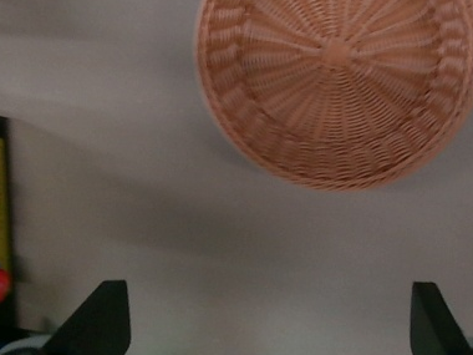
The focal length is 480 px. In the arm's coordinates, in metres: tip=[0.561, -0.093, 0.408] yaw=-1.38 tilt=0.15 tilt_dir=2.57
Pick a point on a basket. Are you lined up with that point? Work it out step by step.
Basket: pixel (340, 61)
Going straight down, the gripper lands at: (334, 84)
Gap right in the image: about 0.007 m
Gap up in the image: about 0.025 m
Image right, in the arm's axes = (cos(yaw), sin(yaw)) = (cos(-1.38), sin(-1.38)) = (0.190, -0.982)
Image up, in the arm's axes = (-sin(yaw), cos(yaw)) = (0.982, 0.190)
Move = gap right * image right + gap up * image up = 0.007 * (0.190, -0.982) + 0.025 * (0.982, 0.190) = (0.026, -0.002) m
Goal = tip + move = (0.561, -0.093) + (0.026, -0.002) = (0.587, -0.095) m
Distance to move = sqrt(0.026^2 + (-0.002)^2) = 0.026 m
Lined up (within 0.02 m)? 0.026 >= 0.02, so no
